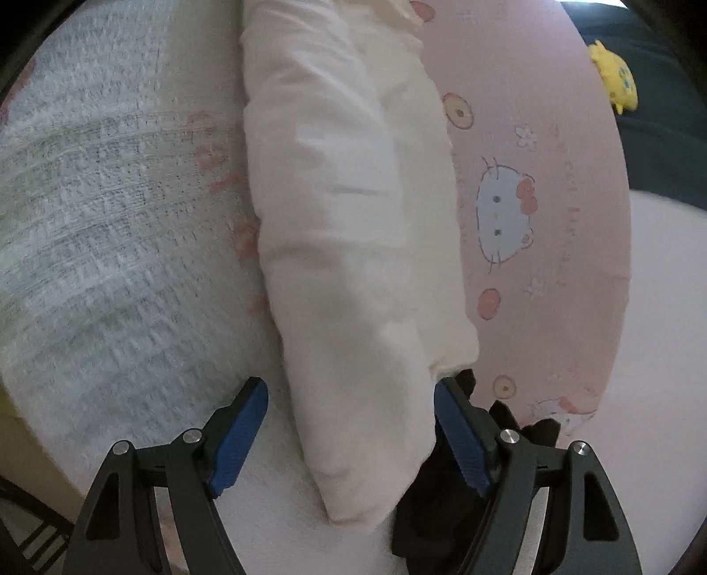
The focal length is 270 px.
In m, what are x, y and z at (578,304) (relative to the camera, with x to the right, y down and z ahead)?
(0.408, 0.006, 0.360)

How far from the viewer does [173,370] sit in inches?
3.07

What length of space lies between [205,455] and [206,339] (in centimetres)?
4.3

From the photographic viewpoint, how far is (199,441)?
0.064 metres

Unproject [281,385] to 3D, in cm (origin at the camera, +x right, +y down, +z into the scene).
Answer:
(-3.3, 4.0, 12.1)

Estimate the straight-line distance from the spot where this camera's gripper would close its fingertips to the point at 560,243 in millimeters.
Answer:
429

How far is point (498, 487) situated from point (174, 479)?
8.4 cm

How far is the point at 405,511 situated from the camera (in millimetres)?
237

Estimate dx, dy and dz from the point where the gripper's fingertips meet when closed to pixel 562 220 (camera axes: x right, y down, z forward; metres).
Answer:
(0.347, -0.168, 0.204)

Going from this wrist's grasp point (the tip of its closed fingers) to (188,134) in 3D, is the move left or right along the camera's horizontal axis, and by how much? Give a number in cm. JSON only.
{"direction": "left", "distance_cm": 6.0}

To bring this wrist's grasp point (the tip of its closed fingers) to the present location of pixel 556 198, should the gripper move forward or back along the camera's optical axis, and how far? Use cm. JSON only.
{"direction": "forward", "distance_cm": 19.7}

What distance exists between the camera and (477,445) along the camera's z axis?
0.069 m

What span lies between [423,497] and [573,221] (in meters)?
0.466

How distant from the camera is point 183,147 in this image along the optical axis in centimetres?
7.1

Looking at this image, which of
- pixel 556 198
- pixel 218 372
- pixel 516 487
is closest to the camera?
pixel 516 487

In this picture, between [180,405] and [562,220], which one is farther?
[562,220]

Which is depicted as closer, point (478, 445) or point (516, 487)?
point (516, 487)

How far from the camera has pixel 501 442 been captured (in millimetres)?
66

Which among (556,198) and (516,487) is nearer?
(516,487)

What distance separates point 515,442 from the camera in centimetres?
6.4

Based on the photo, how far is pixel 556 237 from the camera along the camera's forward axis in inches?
13.58

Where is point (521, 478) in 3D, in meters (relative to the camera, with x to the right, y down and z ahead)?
(0.045, 0.047, 0.050)

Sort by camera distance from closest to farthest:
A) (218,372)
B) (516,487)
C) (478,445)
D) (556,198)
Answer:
(516,487) → (478,445) → (218,372) → (556,198)

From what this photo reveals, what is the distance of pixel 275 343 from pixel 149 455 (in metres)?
0.074

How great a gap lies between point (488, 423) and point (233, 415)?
8.6 centimetres

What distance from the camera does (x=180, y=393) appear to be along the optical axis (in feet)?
0.260

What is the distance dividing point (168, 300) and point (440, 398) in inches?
4.41
